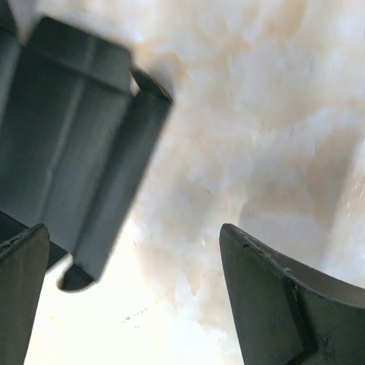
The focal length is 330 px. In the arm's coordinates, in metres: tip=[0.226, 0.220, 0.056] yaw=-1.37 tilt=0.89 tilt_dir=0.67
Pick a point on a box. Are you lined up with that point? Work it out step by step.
Box: pixel (71, 167)
Where the gripper would land if lowered straight down: (172, 214)
Gap right in the image ≈ -0.069 m
Gap up in the image ≈ 0.025 m
Image right, in the arm's axes = (cos(yaw), sin(yaw)) = (cos(-1.37), sin(-1.37)) = (0.199, -0.980)
Image up, in the arm's axes = (-sin(yaw), cos(yaw)) = (0.980, 0.199)
Move = gap right · image right + gap up · image up = -0.069 · (0.199, -0.980) + 0.025 · (0.980, 0.199) = (0.011, 0.073) m
New position = tip + move = (0.226, 0.220) + (0.011, 0.073) = (0.237, 0.293) m
Distance to move = √(0.011² + 0.073²) = 0.074 m
Lined up (within 0.02 m)? 0.074 ≥ 0.02, so no
